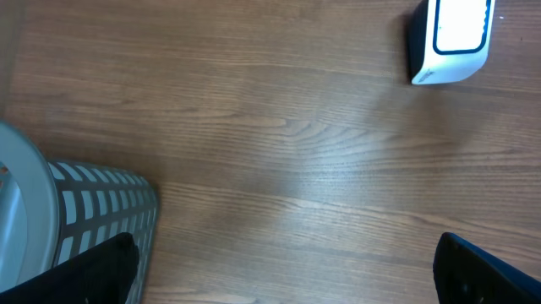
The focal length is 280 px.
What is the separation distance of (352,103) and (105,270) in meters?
0.42

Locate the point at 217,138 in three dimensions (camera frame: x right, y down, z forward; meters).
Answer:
(-0.087, -0.024, 0.446)

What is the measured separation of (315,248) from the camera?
0.43 m

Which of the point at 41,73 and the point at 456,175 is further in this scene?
the point at 41,73

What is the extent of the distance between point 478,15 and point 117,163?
1.896 feet

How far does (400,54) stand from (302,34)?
0.540ft

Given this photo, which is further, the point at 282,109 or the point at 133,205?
the point at 282,109

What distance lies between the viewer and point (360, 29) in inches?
17.86

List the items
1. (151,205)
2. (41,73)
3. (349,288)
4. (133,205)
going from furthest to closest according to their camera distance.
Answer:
(41,73)
(349,288)
(151,205)
(133,205)

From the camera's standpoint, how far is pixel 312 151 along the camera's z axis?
0.44 m

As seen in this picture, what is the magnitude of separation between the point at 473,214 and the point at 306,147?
283 mm

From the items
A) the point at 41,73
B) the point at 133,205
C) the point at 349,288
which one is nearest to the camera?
the point at 133,205

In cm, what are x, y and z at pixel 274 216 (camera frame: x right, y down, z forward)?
(0.4, 10.1, 43.5)

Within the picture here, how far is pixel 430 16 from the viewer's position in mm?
374

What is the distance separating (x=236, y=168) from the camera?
442 millimetres

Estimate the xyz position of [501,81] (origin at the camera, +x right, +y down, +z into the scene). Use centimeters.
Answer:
(37.4, -11.6, 44.1)

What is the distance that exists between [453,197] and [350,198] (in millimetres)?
163

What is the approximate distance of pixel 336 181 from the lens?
1.432ft

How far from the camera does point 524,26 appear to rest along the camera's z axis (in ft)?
1.47

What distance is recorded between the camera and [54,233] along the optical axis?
6.72 inches

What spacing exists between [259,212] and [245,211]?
0.02 metres

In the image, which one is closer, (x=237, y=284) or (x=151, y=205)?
(x=151, y=205)

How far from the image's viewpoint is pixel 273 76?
452 millimetres
